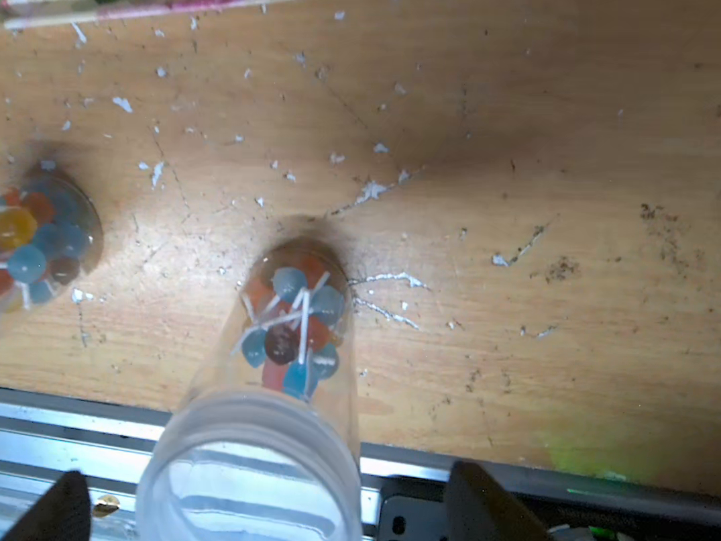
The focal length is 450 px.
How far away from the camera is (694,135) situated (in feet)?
0.648

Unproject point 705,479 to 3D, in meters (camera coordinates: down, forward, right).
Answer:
(0.086, 0.250, 0.149)

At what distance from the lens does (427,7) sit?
6.89 inches

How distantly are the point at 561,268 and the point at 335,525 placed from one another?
144 millimetres

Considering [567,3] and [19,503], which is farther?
[19,503]

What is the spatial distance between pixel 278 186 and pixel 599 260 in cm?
13.6

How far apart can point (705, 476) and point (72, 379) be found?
0.309 metres

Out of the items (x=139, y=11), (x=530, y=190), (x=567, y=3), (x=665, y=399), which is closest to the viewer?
(x=139, y=11)

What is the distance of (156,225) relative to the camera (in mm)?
197

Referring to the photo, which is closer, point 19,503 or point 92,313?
point 92,313

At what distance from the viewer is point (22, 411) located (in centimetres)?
22.4

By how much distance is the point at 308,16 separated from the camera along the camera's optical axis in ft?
0.567

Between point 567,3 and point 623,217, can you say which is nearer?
point 567,3

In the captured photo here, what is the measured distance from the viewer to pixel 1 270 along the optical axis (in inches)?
5.47

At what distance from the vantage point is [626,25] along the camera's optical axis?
0.599ft

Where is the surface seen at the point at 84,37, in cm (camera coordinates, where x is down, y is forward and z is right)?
(-9.4, 16.7, -11.8)

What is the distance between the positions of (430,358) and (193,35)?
171mm

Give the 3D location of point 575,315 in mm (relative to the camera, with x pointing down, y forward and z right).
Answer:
(17, 221, 88)

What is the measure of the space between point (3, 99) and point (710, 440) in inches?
13.77

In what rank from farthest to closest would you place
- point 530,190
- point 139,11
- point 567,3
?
point 530,190 > point 567,3 > point 139,11

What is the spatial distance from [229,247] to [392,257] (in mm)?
74

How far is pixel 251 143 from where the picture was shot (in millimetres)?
188

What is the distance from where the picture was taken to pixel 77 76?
172 mm
